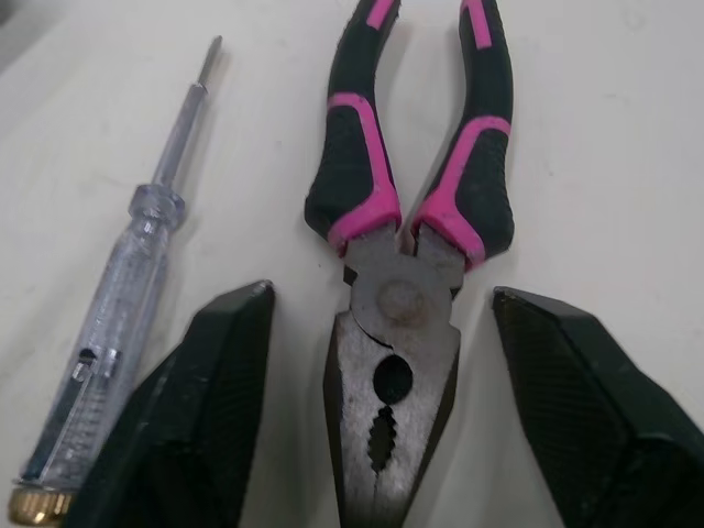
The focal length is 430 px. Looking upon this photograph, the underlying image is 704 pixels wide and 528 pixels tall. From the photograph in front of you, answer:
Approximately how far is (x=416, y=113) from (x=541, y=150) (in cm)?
3.8

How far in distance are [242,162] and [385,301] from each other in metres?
0.059

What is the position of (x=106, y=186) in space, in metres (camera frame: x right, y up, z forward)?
(-0.063, 0.020, 0.110)

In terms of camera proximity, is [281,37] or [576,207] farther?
[281,37]

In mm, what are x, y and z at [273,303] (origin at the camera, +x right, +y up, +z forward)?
(-18, -9, 98)

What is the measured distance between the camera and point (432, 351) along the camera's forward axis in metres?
0.082

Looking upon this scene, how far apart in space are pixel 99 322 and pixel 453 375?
0.072 meters

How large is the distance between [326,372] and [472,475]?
0.035 meters

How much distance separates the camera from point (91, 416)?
79 millimetres

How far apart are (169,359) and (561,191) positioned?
105mm

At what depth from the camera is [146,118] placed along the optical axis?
4.74 inches

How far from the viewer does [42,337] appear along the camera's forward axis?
3.60 inches

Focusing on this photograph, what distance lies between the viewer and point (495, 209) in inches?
3.88

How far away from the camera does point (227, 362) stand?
0.242ft

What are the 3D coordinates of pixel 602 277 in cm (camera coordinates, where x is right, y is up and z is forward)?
(6.2, -0.3, 10.5)

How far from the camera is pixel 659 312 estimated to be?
102 millimetres

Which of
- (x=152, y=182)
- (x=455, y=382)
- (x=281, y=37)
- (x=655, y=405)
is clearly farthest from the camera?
(x=281, y=37)

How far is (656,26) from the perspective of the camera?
153 mm

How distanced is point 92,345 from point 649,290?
127 mm

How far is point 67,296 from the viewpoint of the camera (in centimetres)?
9.6

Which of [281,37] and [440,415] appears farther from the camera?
[281,37]

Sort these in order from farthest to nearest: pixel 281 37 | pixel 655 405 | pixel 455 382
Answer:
pixel 281 37
pixel 455 382
pixel 655 405
